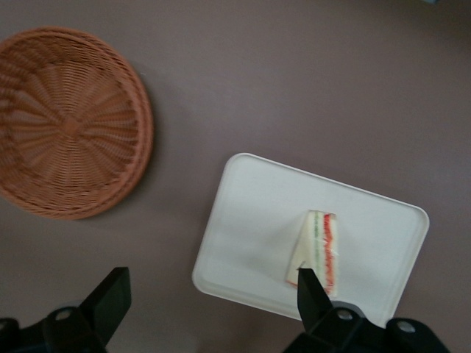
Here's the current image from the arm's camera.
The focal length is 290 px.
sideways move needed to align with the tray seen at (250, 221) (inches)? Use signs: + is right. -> 1.5
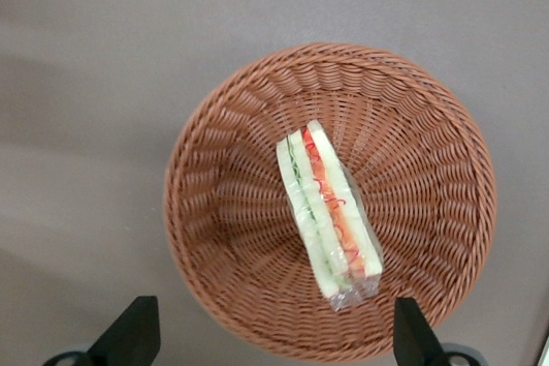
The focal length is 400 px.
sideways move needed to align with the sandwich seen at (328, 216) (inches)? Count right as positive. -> 1.1
